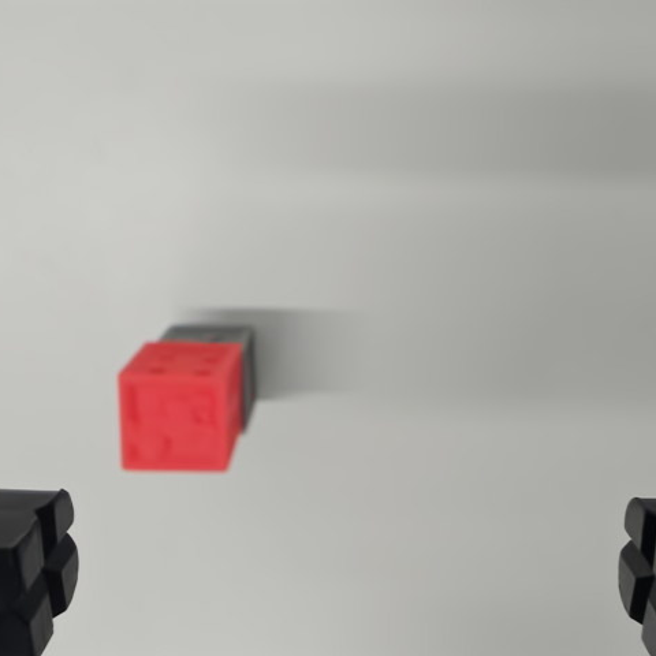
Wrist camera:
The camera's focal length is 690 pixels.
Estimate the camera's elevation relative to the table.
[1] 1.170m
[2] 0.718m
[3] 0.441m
3
